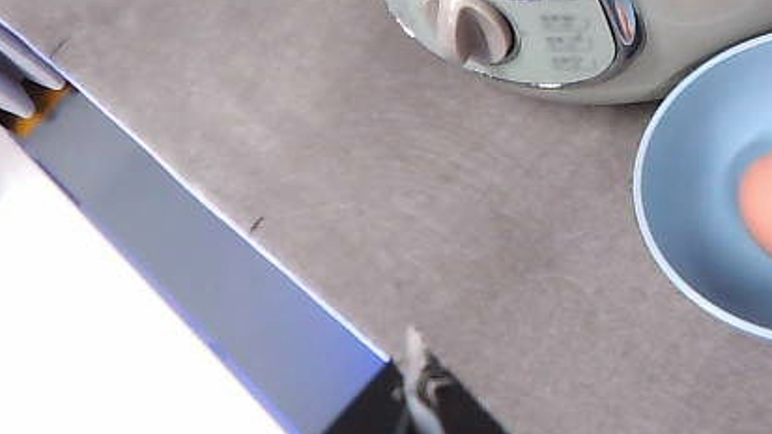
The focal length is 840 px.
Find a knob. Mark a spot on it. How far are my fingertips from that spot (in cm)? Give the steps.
Where the fingertips would meet: pixel (414, 377), depth ≈ 13.4 cm
Knob: pixel (471, 30), depth ≈ 32.4 cm
Ahead = object depth − fingertip depth = 32.4 − 13.4 = 19.0 cm
Right of the fingertips ≈ 2.2 cm
Down from the fingertips ≈ -9.6 cm
Distance = √(ahead² + right² + down²) = √(19.0² + 2.2² + (-9.6)²) = 21.4 cm
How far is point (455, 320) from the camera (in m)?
0.372
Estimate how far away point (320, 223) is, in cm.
42.0
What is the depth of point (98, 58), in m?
0.531
